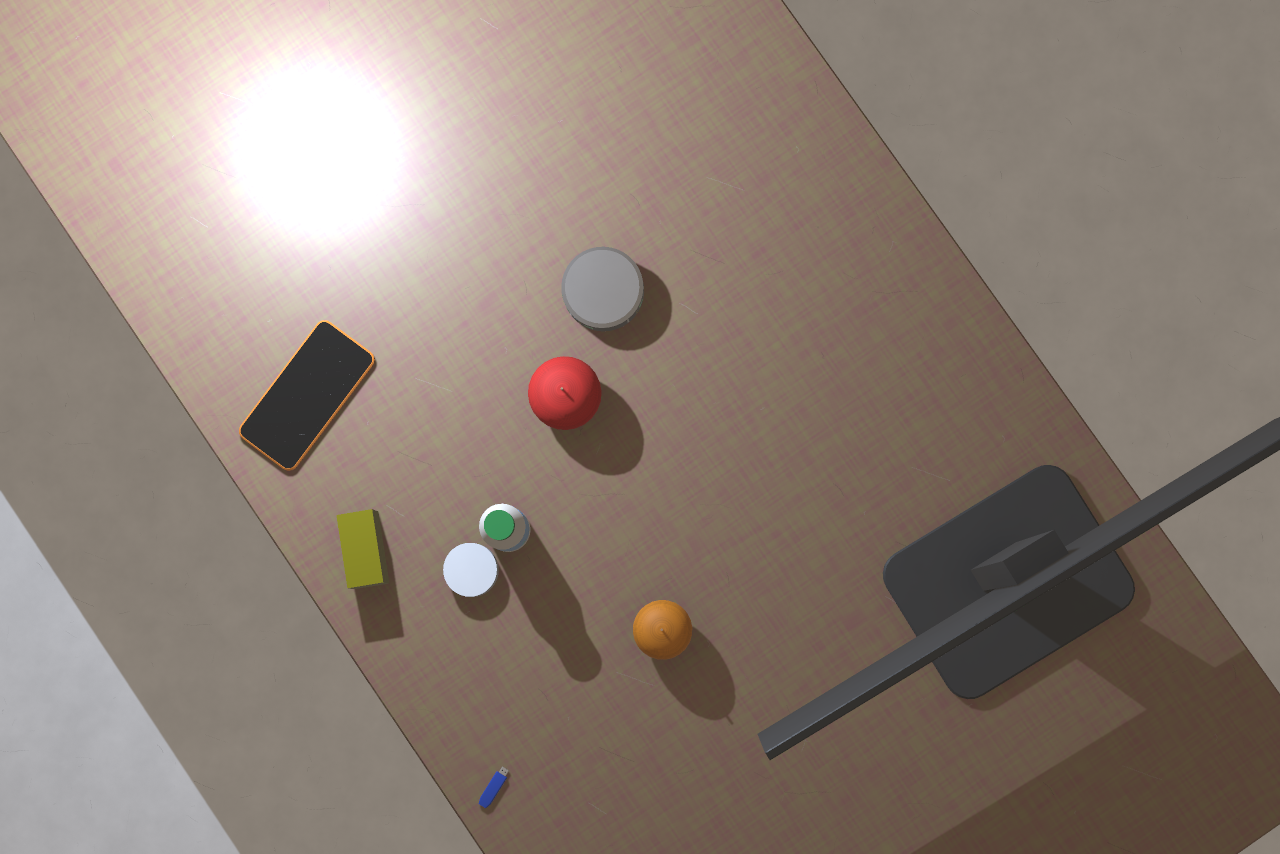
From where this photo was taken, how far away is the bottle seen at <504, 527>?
228 centimeters
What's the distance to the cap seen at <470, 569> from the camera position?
236 centimeters
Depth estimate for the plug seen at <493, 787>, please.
235 centimeters
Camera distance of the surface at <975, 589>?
235 centimeters
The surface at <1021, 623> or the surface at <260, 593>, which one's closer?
The surface at <1021, 623>
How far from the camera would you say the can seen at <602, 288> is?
237 centimeters
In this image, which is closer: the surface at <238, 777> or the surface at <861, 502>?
The surface at <861, 502>
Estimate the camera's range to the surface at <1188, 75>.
308 centimeters
